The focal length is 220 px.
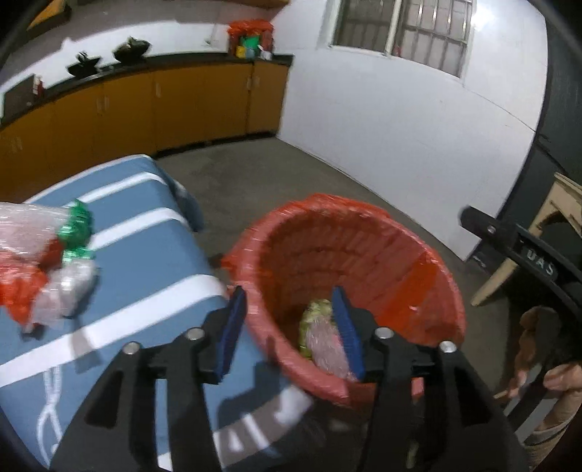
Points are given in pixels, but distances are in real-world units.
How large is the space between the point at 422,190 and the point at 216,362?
4.806 ft

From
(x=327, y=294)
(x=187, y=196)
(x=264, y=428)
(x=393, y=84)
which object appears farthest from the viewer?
(x=393, y=84)

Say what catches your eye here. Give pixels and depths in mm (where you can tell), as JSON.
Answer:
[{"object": "bubble wrap", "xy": [326, 345]}, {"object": "red bag", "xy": [429, 290], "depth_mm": 274}, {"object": "blue striped table", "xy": [145, 269], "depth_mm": 192}]

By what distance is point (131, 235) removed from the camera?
0.725ft

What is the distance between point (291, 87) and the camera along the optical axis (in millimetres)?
1670

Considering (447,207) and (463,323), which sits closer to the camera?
(463,323)

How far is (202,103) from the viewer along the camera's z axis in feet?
4.49

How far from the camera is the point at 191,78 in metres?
1.17

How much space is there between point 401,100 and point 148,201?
1.44m

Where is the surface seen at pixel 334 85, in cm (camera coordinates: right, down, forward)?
(32.4, -115.5, 137.4)

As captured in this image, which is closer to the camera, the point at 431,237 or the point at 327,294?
the point at 327,294

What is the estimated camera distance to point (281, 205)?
1210mm

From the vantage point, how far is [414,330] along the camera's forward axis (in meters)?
0.27

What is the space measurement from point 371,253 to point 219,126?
1.71 m

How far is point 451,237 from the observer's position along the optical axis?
113.8 cm

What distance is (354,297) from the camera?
409 millimetres

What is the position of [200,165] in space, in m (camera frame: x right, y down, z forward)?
(-0.642, -0.520, 1.433)

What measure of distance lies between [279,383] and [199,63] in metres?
1.79
